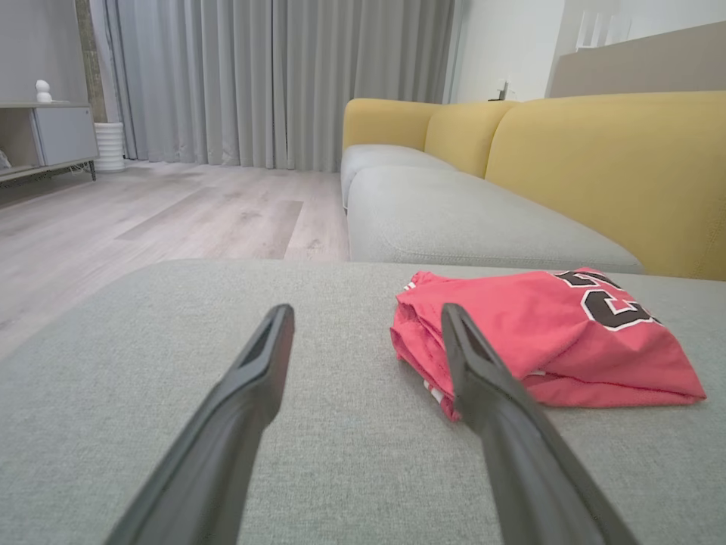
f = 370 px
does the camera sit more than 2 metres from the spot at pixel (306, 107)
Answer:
Yes.
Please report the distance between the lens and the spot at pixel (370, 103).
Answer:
2.73 metres.
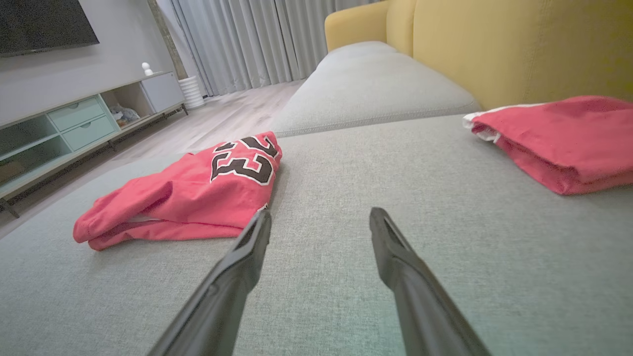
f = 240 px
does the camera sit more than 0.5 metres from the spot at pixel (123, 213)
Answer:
No.
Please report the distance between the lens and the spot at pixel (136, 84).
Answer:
2.23 metres.
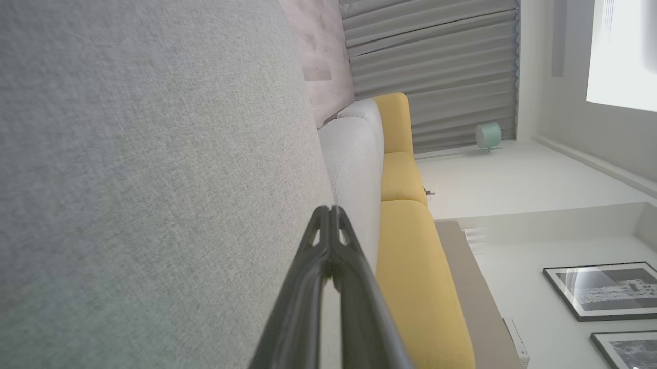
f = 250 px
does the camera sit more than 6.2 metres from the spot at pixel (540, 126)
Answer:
No.
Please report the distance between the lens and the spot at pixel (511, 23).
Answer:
2.77 metres.
